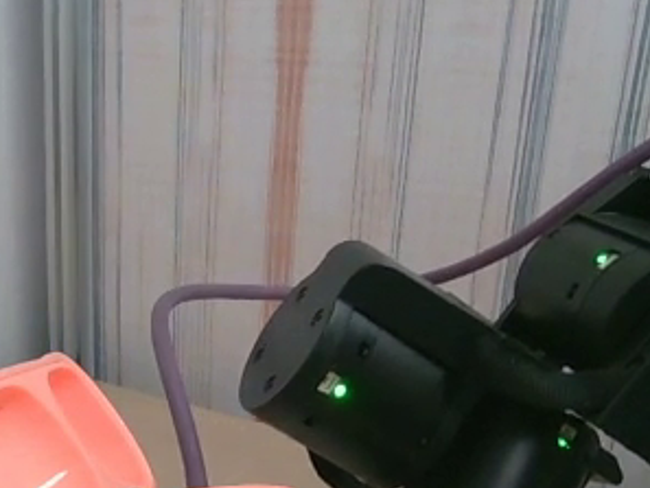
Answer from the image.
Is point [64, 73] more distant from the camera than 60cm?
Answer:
Yes.
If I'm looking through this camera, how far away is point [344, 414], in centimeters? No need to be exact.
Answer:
The depth is 27cm.
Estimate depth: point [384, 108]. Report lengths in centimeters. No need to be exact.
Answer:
About 80cm.
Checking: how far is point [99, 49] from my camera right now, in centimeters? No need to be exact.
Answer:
I'd estimate 90cm.
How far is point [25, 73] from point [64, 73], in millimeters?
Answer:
66mm or so.
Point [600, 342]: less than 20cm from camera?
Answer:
No.
